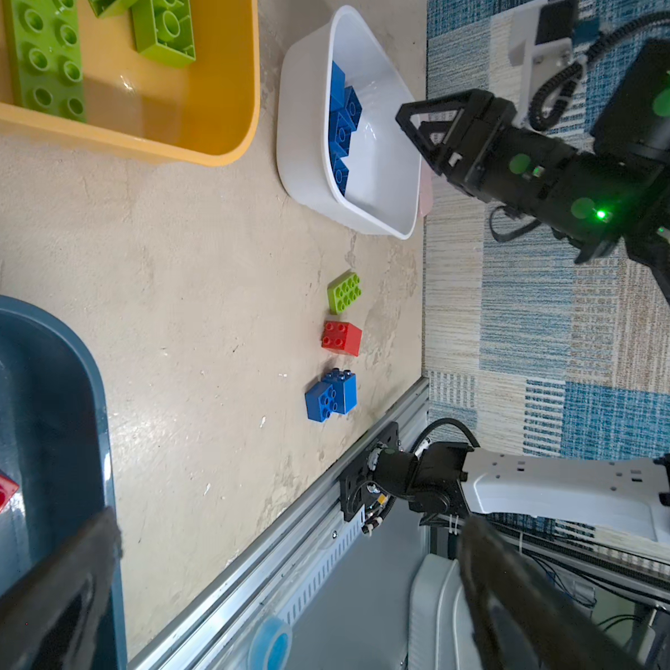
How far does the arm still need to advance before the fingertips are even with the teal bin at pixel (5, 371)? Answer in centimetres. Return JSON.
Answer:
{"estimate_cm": 9.7}
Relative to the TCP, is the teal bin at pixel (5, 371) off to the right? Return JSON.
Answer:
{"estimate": false}
